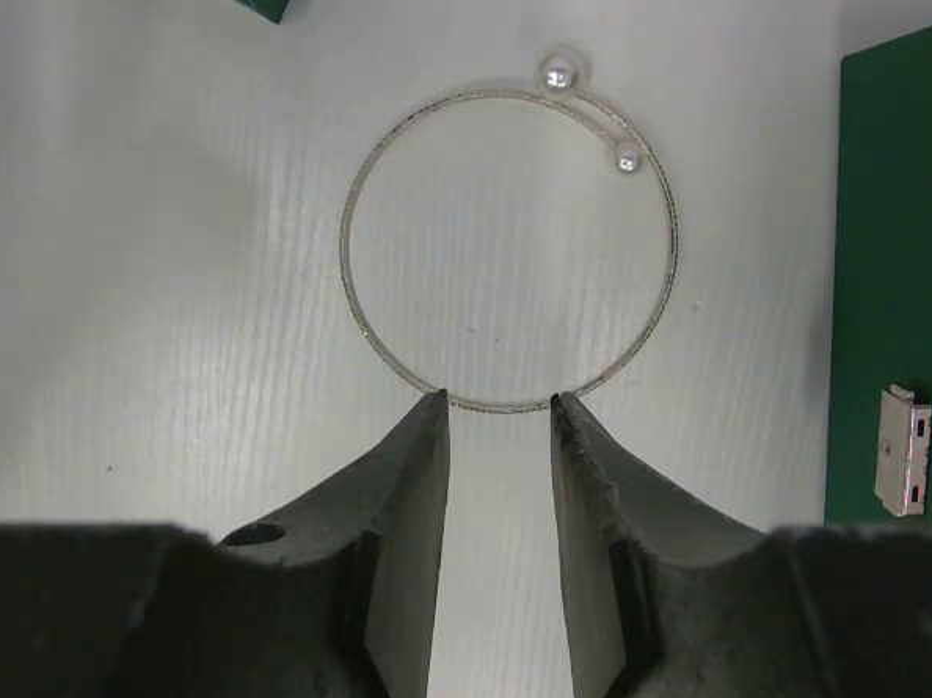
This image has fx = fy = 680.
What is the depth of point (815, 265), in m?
0.230
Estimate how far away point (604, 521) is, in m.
0.078
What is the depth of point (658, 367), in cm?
23.6
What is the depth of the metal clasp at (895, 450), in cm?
17.7
